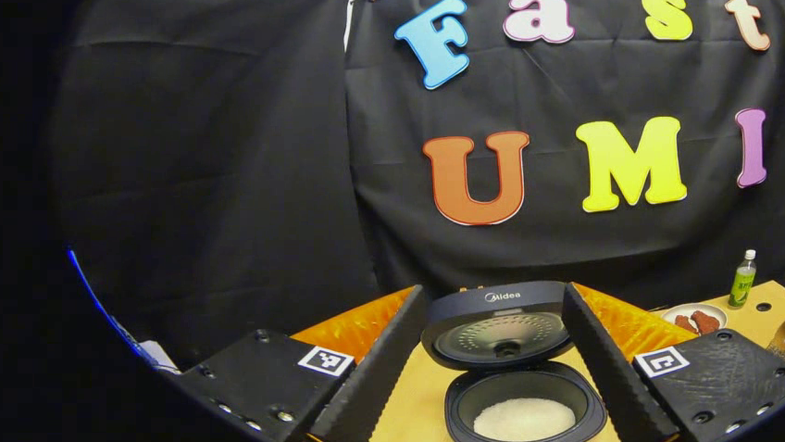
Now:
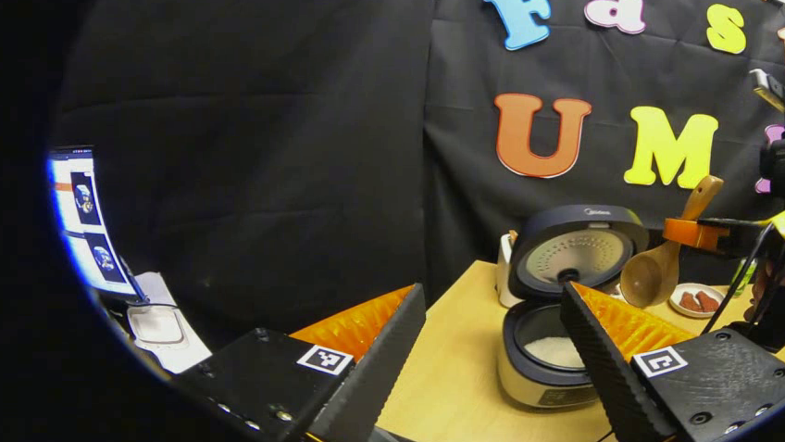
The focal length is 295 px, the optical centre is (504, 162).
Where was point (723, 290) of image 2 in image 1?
[721, 303]
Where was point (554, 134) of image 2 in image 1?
[494, 175]
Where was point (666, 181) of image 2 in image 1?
[632, 200]
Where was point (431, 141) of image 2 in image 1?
[367, 203]
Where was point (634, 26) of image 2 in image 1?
[561, 34]
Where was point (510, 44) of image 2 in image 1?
[429, 82]
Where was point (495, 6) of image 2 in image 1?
[408, 43]
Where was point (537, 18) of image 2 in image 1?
[453, 47]
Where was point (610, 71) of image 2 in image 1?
[543, 91]
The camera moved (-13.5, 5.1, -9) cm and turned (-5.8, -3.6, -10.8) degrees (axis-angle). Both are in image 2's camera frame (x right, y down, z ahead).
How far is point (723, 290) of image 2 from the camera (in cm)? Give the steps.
Same point in image 1: (721, 303)
Lens distortion: too large to triangulate
Depth ≈ 65.9 cm
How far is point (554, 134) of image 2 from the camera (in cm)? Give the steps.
Same point in image 1: (494, 175)
Lens distortion: small
Without the rotation = (494, 175) rotated by (5.8, 3.6, 10.8) degrees = (513, 145)
Disparity in x = 513 - 554 = -41 px
Pixels from centre = 513 - 504 = 9 px
Depth = (focal length * move right - pixels from centre * move ahead) / disparity = (295 * (-13.5) - 9 * (-9)) / (-41) = (-3982.5 - (-81)) / (-41) = -3901.5 / (-41) = 95.2 cm
